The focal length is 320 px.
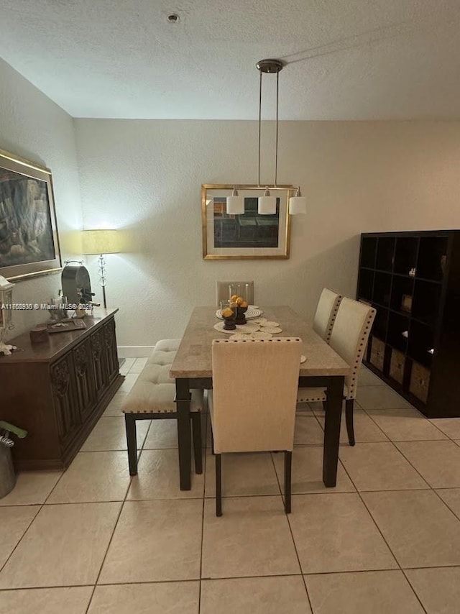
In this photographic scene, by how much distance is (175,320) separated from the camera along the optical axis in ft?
12.4

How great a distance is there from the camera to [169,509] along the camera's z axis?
5.61 ft

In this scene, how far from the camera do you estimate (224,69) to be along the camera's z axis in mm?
2318

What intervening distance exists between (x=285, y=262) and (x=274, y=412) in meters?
2.39

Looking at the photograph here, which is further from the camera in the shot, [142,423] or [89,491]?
[142,423]

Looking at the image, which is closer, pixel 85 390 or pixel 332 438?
pixel 332 438

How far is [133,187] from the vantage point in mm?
3457

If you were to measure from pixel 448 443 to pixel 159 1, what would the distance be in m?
3.22

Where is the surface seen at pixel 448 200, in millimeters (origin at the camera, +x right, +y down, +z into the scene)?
(2448, -1198, 3594)

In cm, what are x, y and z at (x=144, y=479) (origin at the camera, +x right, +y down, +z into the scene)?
(-52, 104, 193)

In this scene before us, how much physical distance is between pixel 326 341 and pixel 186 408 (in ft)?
4.34

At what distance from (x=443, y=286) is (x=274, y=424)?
172 centimetres

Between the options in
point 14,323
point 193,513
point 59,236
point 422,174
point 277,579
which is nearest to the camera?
point 277,579

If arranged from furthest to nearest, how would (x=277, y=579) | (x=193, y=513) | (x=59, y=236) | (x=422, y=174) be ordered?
1. (x=422, y=174)
2. (x=59, y=236)
3. (x=193, y=513)
4. (x=277, y=579)

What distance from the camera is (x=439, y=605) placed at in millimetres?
1264

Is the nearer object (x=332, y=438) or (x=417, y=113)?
(x=332, y=438)

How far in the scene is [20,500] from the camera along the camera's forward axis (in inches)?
69.9

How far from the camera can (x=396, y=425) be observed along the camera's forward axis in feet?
8.11

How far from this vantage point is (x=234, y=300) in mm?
2393

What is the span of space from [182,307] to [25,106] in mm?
2255

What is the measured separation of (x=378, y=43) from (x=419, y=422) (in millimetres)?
2670

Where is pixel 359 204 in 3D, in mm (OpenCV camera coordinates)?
(1448, -1149, 3594)

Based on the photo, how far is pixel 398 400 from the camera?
9.37 feet
